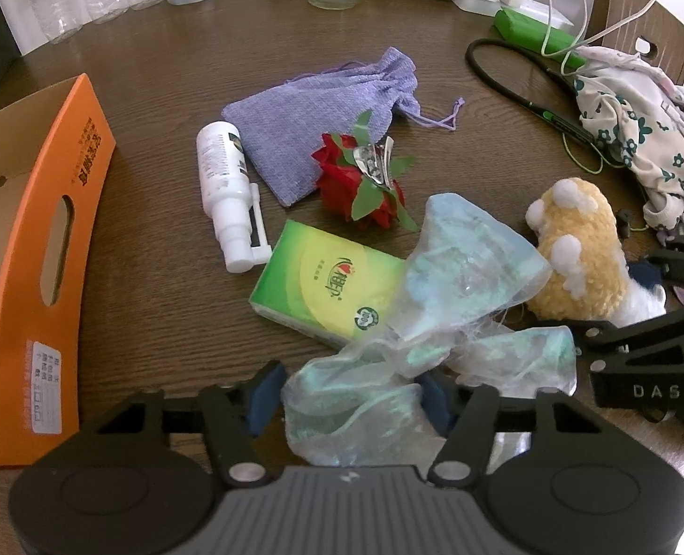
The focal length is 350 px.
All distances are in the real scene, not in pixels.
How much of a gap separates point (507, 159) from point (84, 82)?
308 millimetres

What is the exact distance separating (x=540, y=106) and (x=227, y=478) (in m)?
0.357

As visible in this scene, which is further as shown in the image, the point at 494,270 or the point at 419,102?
the point at 419,102

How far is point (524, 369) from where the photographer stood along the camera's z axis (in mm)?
133

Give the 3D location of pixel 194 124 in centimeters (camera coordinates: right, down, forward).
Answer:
(-11.1, -11.5, 23.0)

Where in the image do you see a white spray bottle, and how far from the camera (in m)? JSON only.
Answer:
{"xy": [225, 189], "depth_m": 0.176}

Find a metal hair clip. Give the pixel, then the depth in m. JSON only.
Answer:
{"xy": [373, 164], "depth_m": 0.182}

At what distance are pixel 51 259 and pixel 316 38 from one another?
29.9cm

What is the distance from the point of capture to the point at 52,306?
13.5 centimetres

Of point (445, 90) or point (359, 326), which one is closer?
point (359, 326)

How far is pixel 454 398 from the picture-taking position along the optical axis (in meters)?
0.099

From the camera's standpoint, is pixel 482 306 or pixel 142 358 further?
pixel 142 358

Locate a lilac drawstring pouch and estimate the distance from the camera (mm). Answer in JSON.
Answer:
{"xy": [326, 118], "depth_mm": 202}

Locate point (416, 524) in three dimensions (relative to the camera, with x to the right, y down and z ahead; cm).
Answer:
(1.1, 3.9, 4.5)

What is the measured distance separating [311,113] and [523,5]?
1.397ft

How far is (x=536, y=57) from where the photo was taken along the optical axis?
315mm

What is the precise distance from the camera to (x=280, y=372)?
0.455 ft

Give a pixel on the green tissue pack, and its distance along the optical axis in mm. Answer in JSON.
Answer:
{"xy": [328, 287], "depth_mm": 166}

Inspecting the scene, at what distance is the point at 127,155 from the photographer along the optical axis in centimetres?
21.6

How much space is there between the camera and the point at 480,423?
2.92 inches

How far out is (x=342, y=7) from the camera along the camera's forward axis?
320mm
